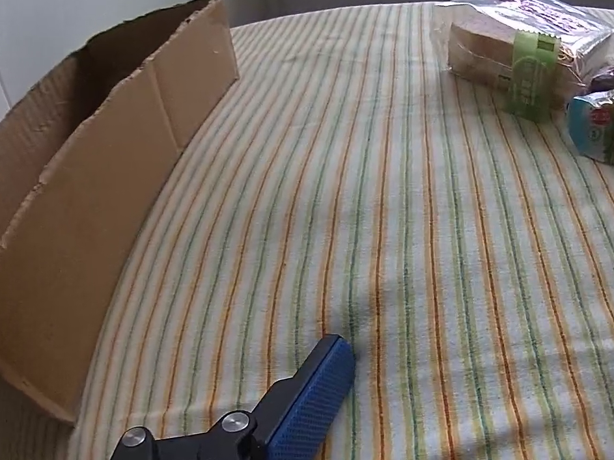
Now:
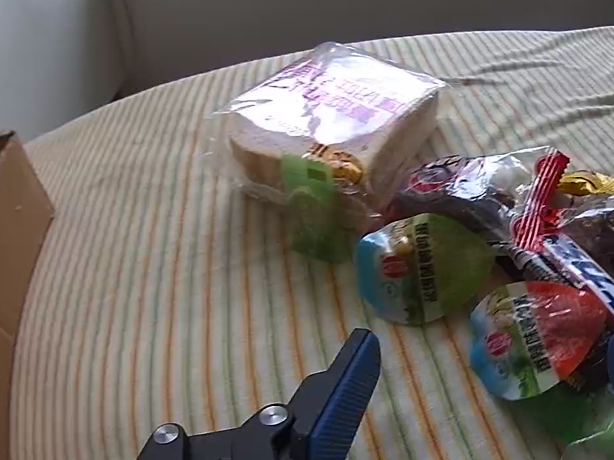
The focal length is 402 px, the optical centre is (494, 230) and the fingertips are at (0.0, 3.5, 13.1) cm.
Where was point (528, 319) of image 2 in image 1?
out of view
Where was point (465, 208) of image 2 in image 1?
out of view
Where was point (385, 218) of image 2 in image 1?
[589, 90]
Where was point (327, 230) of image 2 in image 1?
[542, 92]
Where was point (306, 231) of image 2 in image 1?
[520, 94]
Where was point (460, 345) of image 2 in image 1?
out of view
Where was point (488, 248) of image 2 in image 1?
out of view
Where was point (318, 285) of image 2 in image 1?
[527, 132]
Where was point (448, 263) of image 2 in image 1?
out of view
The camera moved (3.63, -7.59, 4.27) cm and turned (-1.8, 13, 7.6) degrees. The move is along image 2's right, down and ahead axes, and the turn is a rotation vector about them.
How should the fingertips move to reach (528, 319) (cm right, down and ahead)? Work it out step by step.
Same point in image 1: out of view, so can't triangulate
Estimated depth ≈ 12.8 cm
Right of the camera = (x − centre x) × depth / focal length = (528 − 494) × 12.8 / 402 = 1.1 cm
Down from the camera = (y − centre y) × depth / focal length = (319 − 230) × 12.8 / 402 = 2.8 cm
Offset = (right, down, depth) − fingertips = (1.1, 2.8, 12.8) − (0.0, 3.5, 13.1) = (1.1, -0.7, -0.3) cm
Between the fingers? yes
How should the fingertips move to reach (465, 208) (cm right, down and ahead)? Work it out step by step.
Same point in image 1: out of view, so can't triangulate
Estimated depth ≈ 14.3 cm
Right of the camera = (x − centre x) × depth / focal length = (465 − 494) × 14.3 / 402 = -1.0 cm
Down from the camera = (y − centre y) × depth / focal length = (208 − 230) × 14.3 / 402 = -0.8 cm
Offset = (right, down, depth) − fingertips = (-1.0, -0.8, 14.3) − (0.0, 3.5, 13.1) = (-1.0, -4.3, 1.2) cm
Between the fingers? no
